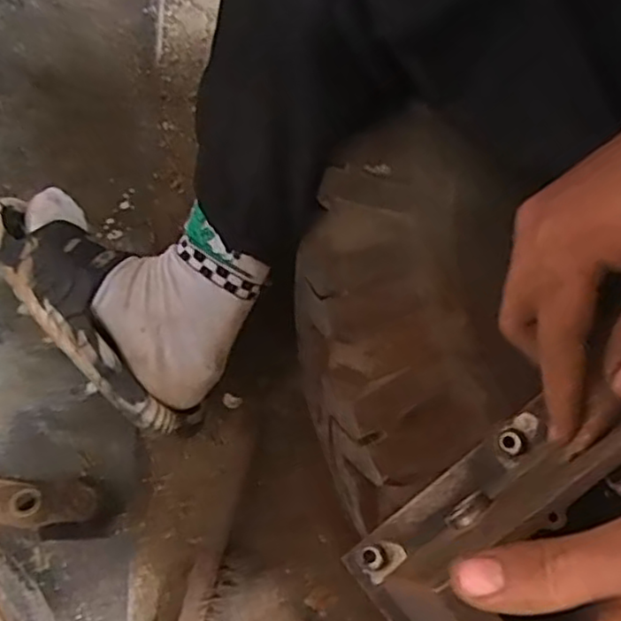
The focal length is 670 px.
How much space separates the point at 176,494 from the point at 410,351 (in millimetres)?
273

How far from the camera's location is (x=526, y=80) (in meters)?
0.441

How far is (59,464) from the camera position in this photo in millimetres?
592

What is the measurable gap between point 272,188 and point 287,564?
32.0 cm

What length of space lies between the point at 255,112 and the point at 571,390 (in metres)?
0.269

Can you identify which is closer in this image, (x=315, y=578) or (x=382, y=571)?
(x=382, y=571)

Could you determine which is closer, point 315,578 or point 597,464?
point 597,464

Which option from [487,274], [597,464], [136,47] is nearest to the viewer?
[597,464]

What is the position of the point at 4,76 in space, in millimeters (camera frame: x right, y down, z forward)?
(-325, -250, 678)

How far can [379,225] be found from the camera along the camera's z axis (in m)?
0.466

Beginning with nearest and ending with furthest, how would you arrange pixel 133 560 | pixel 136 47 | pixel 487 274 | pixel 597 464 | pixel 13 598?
pixel 597 464 → pixel 487 274 → pixel 13 598 → pixel 133 560 → pixel 136 47

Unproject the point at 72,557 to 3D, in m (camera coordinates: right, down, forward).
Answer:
(-0.208, 0.217, 0.561)

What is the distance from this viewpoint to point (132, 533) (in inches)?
22.56

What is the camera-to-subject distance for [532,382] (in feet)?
1.379

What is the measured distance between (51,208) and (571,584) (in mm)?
471

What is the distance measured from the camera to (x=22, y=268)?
526mm

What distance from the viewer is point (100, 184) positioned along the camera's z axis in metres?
0.657

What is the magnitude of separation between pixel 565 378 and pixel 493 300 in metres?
0.141

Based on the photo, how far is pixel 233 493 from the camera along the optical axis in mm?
591

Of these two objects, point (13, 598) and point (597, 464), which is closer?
point (597, 464)

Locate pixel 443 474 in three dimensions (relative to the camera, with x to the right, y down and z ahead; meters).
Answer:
(0.079, 0.100, 0.419)

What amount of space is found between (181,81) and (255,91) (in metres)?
0.293

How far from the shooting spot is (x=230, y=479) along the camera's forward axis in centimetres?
59.5
